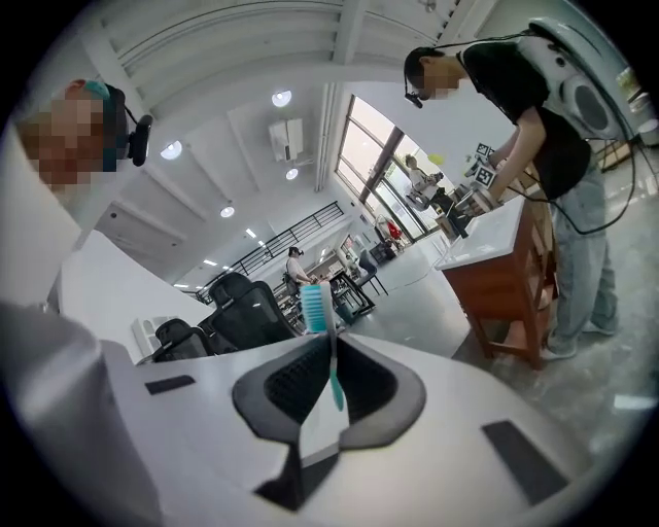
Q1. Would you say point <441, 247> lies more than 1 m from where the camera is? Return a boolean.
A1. true

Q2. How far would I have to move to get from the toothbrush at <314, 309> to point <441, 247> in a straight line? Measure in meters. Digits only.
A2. 3.22

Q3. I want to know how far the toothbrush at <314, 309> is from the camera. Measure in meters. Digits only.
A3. 0.10

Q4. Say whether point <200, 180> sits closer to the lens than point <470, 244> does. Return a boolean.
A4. false

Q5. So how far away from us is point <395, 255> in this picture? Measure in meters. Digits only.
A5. 5.31

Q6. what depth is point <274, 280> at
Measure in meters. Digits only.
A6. 6.12

